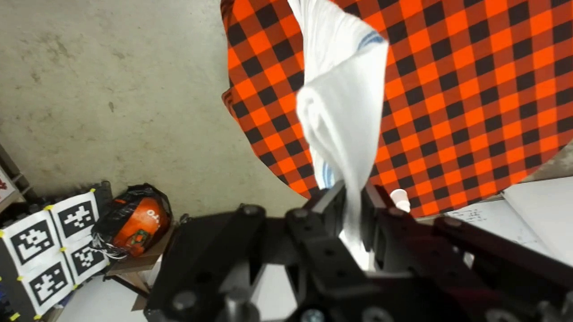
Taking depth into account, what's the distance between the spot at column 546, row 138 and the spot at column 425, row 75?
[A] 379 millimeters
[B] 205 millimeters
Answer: [A]
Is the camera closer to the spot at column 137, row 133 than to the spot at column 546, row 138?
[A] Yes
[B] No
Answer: [B]
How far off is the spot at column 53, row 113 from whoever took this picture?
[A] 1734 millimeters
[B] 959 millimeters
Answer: [A]
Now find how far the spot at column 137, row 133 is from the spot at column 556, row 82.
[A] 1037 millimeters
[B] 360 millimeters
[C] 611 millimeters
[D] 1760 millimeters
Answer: [D]
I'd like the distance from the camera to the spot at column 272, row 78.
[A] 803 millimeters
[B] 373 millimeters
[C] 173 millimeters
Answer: [A]
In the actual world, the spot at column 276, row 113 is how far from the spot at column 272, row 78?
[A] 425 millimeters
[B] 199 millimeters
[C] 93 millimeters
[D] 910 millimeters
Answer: [C]
